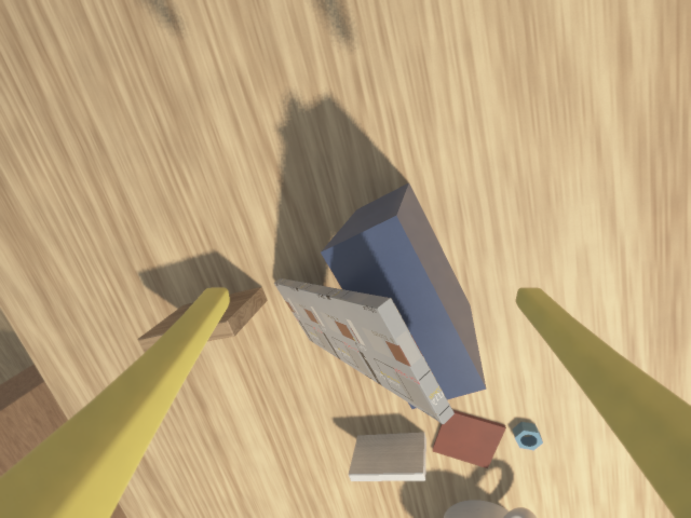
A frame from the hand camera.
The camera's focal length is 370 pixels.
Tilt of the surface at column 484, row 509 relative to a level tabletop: 85°
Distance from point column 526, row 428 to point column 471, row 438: 4.7 centimetres
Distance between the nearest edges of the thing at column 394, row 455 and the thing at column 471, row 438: 0.8 centimetres
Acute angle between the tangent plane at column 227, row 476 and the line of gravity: 90°
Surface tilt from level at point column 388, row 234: 0°
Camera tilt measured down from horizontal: 66°
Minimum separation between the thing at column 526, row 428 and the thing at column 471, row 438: 0.6 centimetres
